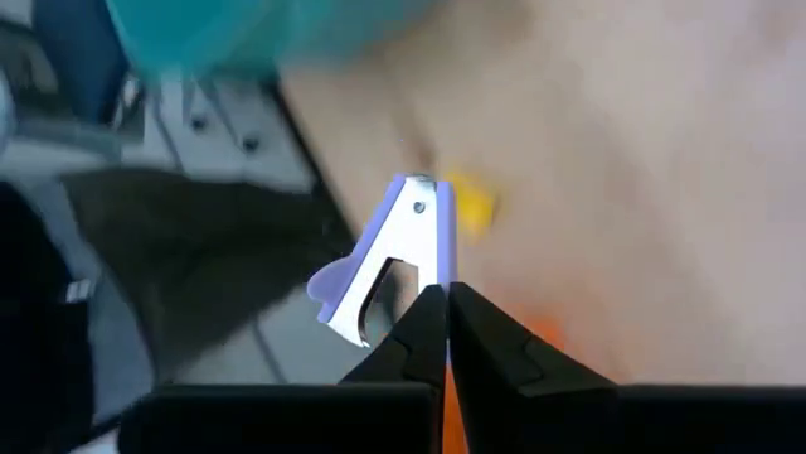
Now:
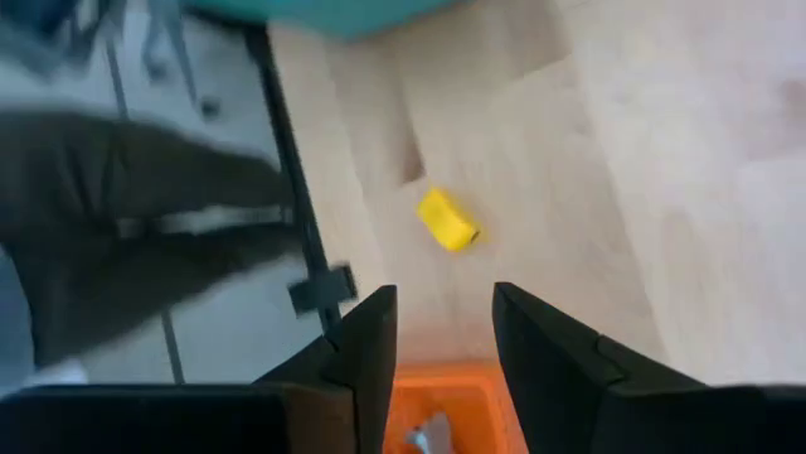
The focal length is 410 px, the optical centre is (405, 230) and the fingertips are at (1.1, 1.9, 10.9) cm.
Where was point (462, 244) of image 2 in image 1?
[484, 221]
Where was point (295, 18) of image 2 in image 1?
[295, 57]
